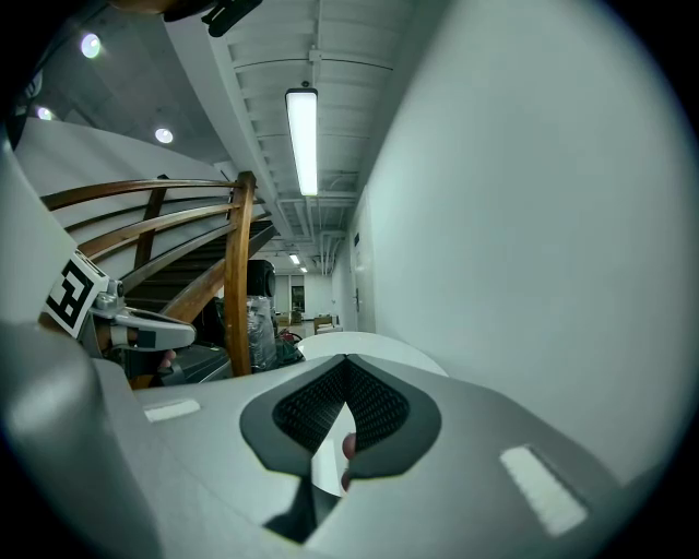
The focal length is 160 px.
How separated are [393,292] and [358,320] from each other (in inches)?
48.08

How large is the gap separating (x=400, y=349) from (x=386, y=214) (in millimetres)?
878

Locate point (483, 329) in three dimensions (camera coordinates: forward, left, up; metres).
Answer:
(0.398, -0.400, -0.156)

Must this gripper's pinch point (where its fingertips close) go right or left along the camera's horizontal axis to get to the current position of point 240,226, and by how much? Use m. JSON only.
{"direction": "left", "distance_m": 0.938}

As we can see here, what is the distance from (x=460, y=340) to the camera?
19.25 inches

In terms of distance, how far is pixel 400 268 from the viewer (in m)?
0.942

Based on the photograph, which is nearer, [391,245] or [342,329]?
[391,245]

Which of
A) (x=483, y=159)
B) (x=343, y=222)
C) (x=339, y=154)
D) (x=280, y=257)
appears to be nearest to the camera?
(x=483, y=159)

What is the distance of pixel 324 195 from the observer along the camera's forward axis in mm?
1854

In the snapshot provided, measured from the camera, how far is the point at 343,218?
2.744 m

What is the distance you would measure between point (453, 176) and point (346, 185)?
184.0cm

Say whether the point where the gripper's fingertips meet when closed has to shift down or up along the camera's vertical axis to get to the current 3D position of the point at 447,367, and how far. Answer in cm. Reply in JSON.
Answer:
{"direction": "down", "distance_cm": 30.0}

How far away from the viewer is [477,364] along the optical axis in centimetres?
40.1

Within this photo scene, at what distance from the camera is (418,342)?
75.3cm

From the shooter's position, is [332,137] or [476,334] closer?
[476,334]

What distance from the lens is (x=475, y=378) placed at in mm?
399

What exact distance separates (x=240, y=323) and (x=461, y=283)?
4.873ft

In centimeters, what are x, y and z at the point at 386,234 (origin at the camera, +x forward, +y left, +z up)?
(112.9, -26.3, 30.4)

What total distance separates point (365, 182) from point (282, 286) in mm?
3451

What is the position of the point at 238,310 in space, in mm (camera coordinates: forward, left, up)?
(1177, 895, -274)

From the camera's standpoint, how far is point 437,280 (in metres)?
0.622

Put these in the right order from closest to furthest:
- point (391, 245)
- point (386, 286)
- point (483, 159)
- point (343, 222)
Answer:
point (483, 159) < point (391, 245) < point (386, 286) < point (343, 222)

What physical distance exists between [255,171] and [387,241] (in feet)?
4.805

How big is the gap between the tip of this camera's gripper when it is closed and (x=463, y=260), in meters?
0.546

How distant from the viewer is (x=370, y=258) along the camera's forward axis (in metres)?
1.507

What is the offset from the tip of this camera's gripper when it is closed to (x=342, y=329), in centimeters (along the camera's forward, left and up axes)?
(404.0, 16.3, -130.5)

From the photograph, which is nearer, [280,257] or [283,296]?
[280,257]
